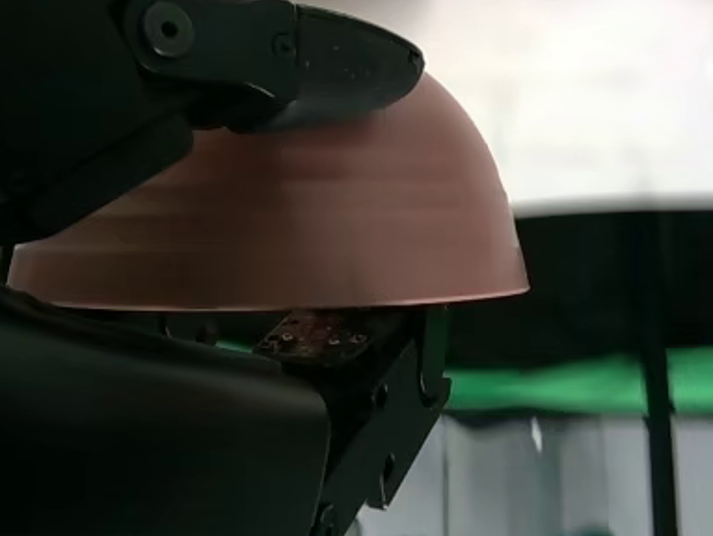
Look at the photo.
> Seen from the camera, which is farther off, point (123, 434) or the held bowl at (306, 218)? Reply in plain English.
Between point (123, 434) and the held bowl at (306, 218), the one lying at greater depth is the held bowl at (306, 218).
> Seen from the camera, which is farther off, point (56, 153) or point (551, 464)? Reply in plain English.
Between point (56, 153) and point (551, 464), the one lying at greater depth is point (551, 464).
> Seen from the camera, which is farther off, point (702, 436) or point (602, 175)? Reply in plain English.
Between point (702, 436) and point (602, 175), the one lying at greater depth is point (702, 436).
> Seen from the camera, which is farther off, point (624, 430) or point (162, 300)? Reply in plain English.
Between point (624, 430) and point (162, 300), the one lying at greater depth is point (624, 430).
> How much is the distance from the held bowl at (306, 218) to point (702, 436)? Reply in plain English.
The straight-line distance between the held bowl at (306, 218) and point (702, 436) is 1.771m.
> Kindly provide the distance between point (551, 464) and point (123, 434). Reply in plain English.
The distance separating point (551, 464) and point (123, 434) is roughly 1.705m.
